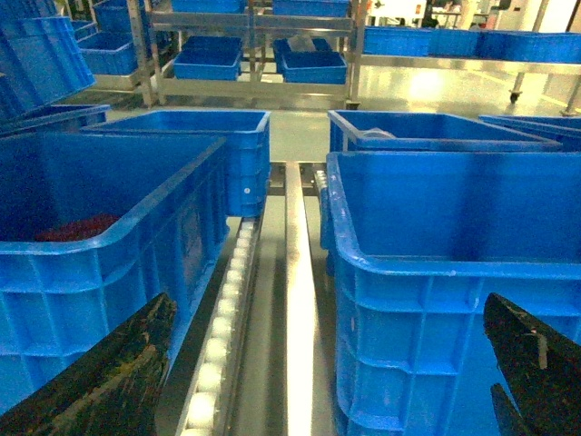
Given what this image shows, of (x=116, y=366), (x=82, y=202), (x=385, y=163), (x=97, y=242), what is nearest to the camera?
(x=116, y=366)

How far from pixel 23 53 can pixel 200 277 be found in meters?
0.66

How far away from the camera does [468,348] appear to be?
0.747 ft

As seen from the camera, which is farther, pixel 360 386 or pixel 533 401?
pixel 360 386

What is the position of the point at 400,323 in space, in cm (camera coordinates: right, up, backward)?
(6.2, -6.0, -22.5)

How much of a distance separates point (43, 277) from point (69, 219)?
0.52 metres

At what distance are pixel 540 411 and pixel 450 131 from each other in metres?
1.03

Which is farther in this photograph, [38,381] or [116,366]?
[38,381]

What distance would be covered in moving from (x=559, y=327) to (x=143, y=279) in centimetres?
28.0

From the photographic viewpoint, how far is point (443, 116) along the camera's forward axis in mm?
1029

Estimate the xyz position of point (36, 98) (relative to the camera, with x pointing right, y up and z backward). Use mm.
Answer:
(-548, 267, -762)

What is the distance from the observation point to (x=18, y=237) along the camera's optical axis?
563mm

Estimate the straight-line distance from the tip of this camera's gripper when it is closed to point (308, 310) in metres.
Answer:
0.34

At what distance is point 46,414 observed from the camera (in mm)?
62

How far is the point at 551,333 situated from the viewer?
0.267 ft

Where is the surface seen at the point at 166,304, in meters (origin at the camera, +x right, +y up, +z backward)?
(-0.035, -0.021, -0.098)

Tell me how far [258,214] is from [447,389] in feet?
1.67

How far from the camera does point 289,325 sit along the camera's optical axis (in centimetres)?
39.8

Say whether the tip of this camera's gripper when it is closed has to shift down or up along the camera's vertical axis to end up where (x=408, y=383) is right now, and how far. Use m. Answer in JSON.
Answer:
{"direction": "down", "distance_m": 0.082}

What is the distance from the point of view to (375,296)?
0.22m

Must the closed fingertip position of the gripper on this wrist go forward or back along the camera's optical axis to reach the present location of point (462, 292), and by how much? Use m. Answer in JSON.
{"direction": "forward", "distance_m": 0.111}

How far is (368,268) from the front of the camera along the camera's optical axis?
0.21m

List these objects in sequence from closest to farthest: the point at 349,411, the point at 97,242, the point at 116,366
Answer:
the point at 116,366
the point at 97,242
the point at 349,411

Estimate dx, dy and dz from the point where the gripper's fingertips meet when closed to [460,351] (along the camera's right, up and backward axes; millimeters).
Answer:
(92, -56, -128)

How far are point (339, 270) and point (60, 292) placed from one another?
0.564 ft

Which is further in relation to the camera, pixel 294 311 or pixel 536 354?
pixel 294 311

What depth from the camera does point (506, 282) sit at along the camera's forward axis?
0.21 m
